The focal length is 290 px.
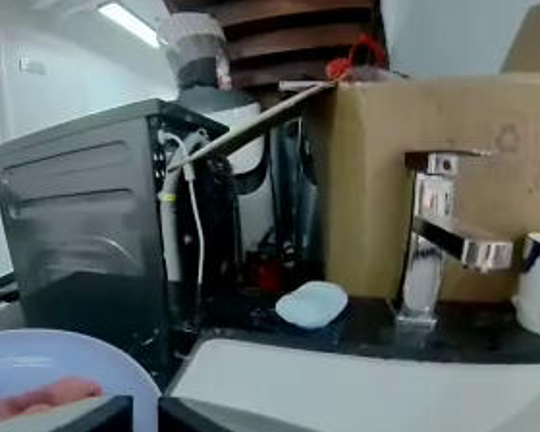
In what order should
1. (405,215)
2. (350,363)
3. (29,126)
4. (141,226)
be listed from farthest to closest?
(29,126)
(141,226)
(405,215)
(350,363)

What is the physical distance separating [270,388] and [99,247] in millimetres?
475

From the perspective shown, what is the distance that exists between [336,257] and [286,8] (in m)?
1.777

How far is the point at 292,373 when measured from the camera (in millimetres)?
277

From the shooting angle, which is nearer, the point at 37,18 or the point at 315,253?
the point at 315,253

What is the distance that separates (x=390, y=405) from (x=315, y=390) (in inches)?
2.98

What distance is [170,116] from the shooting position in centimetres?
54.7

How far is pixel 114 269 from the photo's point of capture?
54.8cm

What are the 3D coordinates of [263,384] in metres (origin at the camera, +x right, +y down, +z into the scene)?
(0.003, 0.158, 0.260)

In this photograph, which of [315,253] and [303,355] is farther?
[315,253]

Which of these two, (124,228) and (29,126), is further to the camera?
(29,126)

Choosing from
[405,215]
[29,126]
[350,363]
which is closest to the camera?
[350,363]

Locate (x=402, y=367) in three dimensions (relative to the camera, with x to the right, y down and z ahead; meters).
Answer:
(0.136, 0.137, 0.274)

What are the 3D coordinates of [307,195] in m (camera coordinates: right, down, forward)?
(0.165, -0.089, 1.366)

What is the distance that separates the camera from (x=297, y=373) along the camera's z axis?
0.276 metres

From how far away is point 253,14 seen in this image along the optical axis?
1702mm

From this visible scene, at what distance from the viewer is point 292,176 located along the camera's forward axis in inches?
77.84

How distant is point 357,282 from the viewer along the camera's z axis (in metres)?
0.401

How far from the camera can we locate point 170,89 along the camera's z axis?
14.637ft

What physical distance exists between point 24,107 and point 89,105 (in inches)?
34.27

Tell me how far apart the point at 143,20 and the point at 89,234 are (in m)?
2.850

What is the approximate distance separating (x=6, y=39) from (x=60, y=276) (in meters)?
2.343

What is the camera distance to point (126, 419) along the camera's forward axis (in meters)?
0.076
